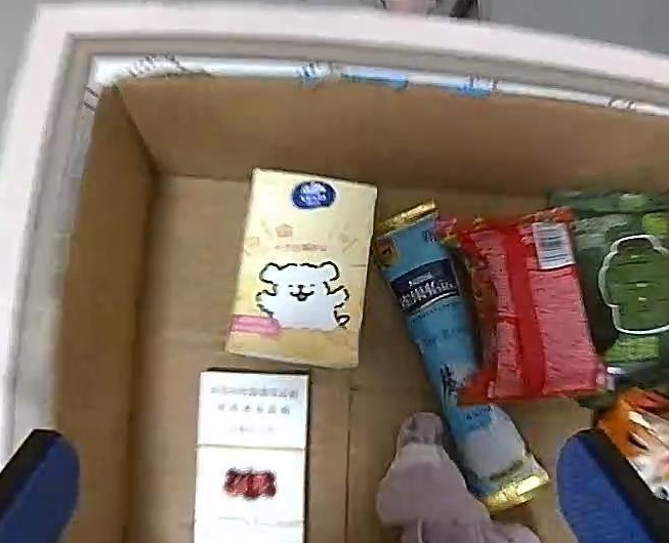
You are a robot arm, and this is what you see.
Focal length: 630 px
Can you tell how far the purple soft cloth seen at (x=459, y=528) is from the camera? Answer in a sentence. From the lens, the purple soft cloth seen at (x=459, y=528) is about 288 millimeters away.
Tell me if the white box seen at (x=254, y=471) is nearer to the camera than 700 millimeters. Yes.
How distant is the orange snack bag seen at (x=649, y=441) from the open cardboard box seen at (x=106, y=338)? Answer in a sentence. The actual distance between the open cardboard box seen at (x=106, y=338) and the orange snack bag seen at (x=649, y=441) is close to 282 millimeters.
What distance is the green packet seen at (x=638, y=287) from the camera at? Answer in a sentence. The depth of the green packet seen at (x=638, y=287) is 320 millimeters.
So how far away from us is the open cardboard box seen at (x=106, y=338) in this picture? Answer in a sentence. From the lens, the open cardboard box seen at (x=106, y=338) is about 289 millimeters away.
Please tell me the depth of the spot at (x=641, y=314) as seen from the camera. Answer in a sentence. In this image, the depth of the spot at (x=641, y=314) is roughly 314 millimeters.
Let me know the depth of the blue tube pack seen at (x=454, y=348). Answer in a sentence. The distance from the camera to the blue tube pack seen at (x=454, y=348) comes out to 334 millimeters.
